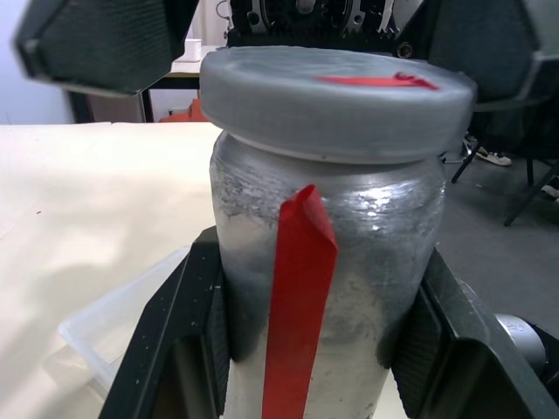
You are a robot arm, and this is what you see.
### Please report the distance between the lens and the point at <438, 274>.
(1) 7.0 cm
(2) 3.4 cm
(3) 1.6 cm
1

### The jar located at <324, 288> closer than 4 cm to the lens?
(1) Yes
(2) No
2

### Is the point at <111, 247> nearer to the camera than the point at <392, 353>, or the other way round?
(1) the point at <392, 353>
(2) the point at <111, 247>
1

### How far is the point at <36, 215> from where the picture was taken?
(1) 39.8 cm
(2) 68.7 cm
1

